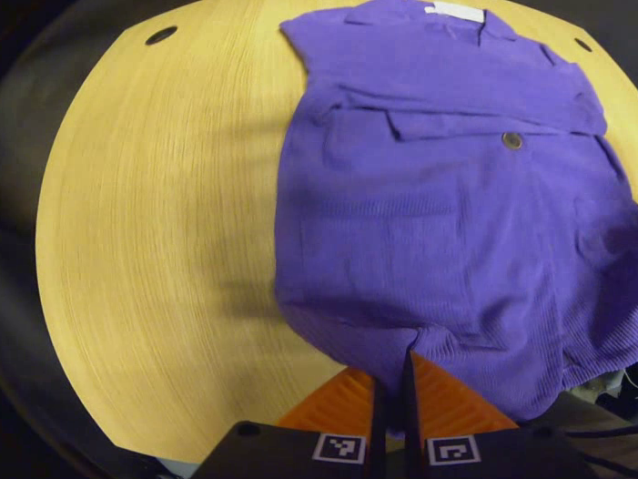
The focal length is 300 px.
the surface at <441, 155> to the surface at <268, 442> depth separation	16.3 cm
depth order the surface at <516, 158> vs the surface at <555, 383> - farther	the surface at <516, 158>
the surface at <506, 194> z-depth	21.6 cm
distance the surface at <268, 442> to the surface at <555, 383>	24.9 cm
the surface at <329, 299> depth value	20.5 cm
